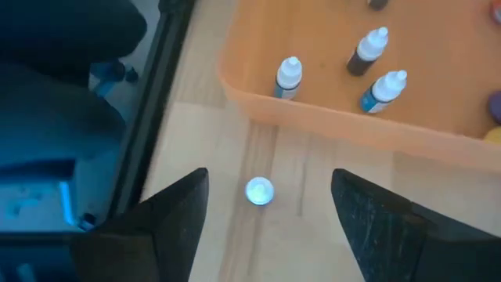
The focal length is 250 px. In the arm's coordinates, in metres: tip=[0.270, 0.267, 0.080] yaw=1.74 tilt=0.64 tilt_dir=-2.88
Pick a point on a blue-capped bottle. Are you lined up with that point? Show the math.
Blue-capped bottle: pixel (383, 91)
Spot straight below the gripper: (273, 193)
Gap right in the image ≈ 0.078 m
Gap up in the image ≈ 0.070 m
Image right, in the arm's axes = (cos(yaw), sin(yaw)) = (cos(1.74), sin(1.74)) = (-0.168, 0.986)
Image up, in the arm's axes = (-sin(yaw), cos(yaw)) = (-0.986, -0.168)
Move = gap right · image right + gap up · image up = 0.078 · (-0.168, 0.986) + 0.070 · (-0.986, -0.168) = (-0.082, 0.065) m
Goal = tip + move = (0.270, 0.267) + (-0.082, 0.065) = (0.188, 0.332) m
Length of the move = √((-0.082)² + 0.065²) = 0.105 m
Lined up (within 0.02 m)? 0.105 ≥ 0.02, so no
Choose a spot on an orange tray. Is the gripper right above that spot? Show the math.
Orange tray: pixel (303, 24)
Spot straight below the gripper: (273, 193)
Gap right in the image ≈ 0.031 m
Gap up in the image ≈ 0.151 m
Image right, in the arm's axes = (cos(yaw), sin(yaw)) = (cos(1.74), sin(1.74)) = (-0.168, 0.986)
Image up, in the arm's axes = (-sin(yaw), cos(yaw)) = (-0.986, -0.168)
Move = gap right · image right + gap up · image up = 0.031 · (-0.168, 0.986) + 0.151 · (-0.986, -0.168) = (-0.154, 0.005) m
Goal = tip + move = (0.270, 0.267) + (-0.154, 0.005) = (0.116, 0.272) m
Length of the move = √((-0.154)² + 0.005²) = 0.154 m
Lined up (within 0.02 m)? 0.154 ≥ 0.02, so no
